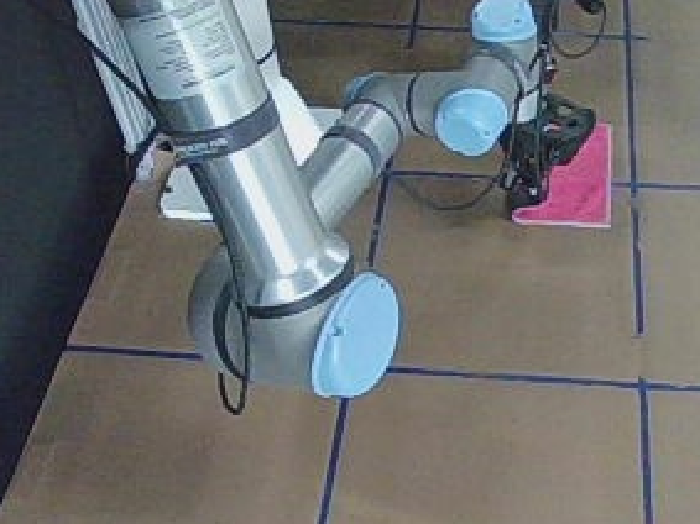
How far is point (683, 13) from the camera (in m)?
1.754
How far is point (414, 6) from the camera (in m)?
1.766
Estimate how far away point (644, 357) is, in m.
1.271
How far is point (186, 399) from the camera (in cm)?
122.9
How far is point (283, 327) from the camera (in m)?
0.814
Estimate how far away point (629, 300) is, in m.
1.333
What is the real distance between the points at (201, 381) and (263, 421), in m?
0.111
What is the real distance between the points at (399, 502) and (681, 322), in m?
0.488
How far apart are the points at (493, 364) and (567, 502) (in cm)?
23.4
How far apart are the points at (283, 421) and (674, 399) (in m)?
0.522
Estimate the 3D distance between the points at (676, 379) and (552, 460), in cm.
21.9
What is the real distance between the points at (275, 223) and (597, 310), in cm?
65.4
